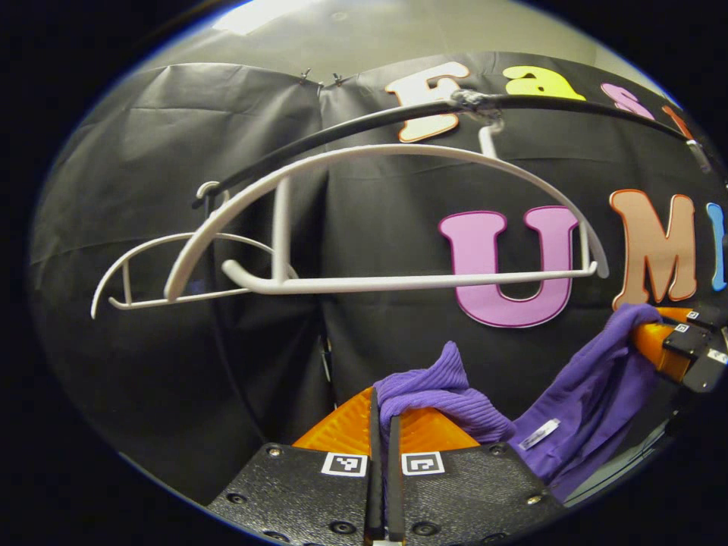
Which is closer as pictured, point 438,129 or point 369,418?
point 369,418

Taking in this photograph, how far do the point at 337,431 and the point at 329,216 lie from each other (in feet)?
2.081

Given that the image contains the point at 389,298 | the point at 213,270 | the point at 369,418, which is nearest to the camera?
the point at 369,418

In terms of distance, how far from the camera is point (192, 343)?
1.161ft

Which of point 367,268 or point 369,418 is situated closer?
point 369,418

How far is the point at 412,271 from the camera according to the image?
54.7 centimetres

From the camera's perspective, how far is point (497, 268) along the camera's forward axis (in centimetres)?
44.3

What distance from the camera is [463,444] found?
0.067m

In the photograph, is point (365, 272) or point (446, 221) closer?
point (446, 221)

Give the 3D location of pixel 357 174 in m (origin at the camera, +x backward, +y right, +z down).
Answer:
(-0.607, -0.022, -0.301)

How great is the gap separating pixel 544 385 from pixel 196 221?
2.642 feet

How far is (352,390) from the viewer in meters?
0.596

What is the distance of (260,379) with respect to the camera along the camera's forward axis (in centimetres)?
46.0

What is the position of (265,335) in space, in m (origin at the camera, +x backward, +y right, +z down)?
(-0.490, -0.222, 0.155)

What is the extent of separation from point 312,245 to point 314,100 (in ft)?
2.108

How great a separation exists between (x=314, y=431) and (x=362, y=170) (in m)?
0.646

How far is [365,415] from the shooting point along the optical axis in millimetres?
98

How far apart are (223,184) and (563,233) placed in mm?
583

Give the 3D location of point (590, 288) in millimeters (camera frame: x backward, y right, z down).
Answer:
(-314, 433, 32)

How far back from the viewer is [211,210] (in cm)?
29.9

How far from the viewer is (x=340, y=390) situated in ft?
2.035

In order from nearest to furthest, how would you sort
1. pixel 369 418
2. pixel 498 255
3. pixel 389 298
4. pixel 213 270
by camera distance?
1. pixel 369 418
2. pixel 213 270
3. pixel 498 255
4. pixel 389 298

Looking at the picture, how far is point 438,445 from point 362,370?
552 millimetres
